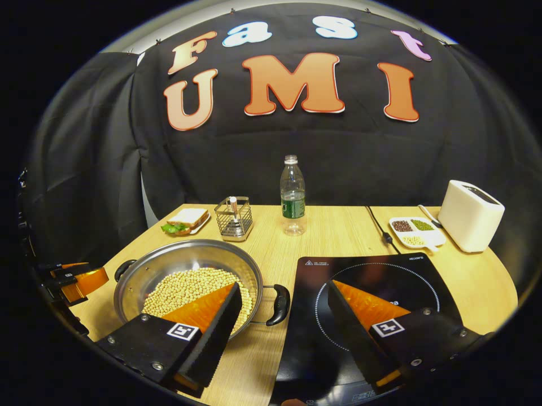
Could you tell me how far apart the table at (336,230) and the spot at (158,100) really are?
A. 40.8 inches B. 178.5 inches C. 85.3 inches
A
Determine whether the table at (336,230) is positioned farther from the camera than the cooktop at (370,281).
A. No B. Yes
B
So how far away from us is the spot at (164,210) in this picture?
A. 34.7 inches B. 21.8 inches
A
What's the camera depth reading for the spot at (158,100)?
A. 71.2 inches B. 42.3 inches C. 25.1 inches
C
Need depth of the spot at (289,245) from the camera.
A. 9.7 inches B. 17.9 inches
B
Estimate the camera's range to the spot at (366,242).
A. 9.2 inches B. 29.4 inches C. 16.4 inches
C
